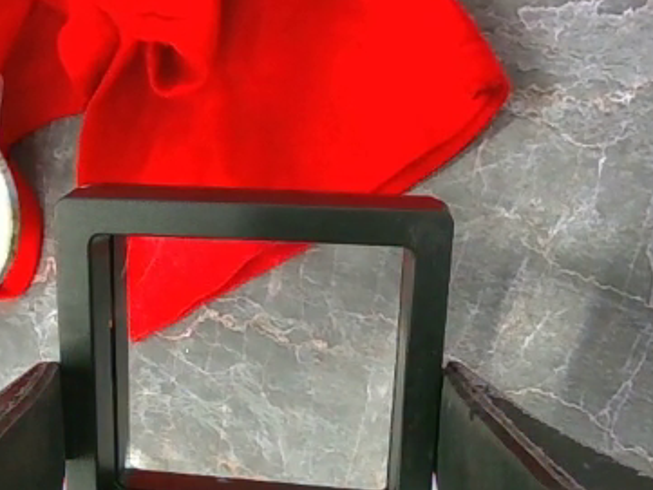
Let me know the depth of the spot at (496, 47). 0.211m
Let me know the depth of the spot at (198, 362). 0.256m
Let me know the depth of the spot at (230, 436). 0.246m
Let me know the depth of the spot at (228, 371). 0.249m
Let me know the depth of the spot at (286, 431). 0.235m
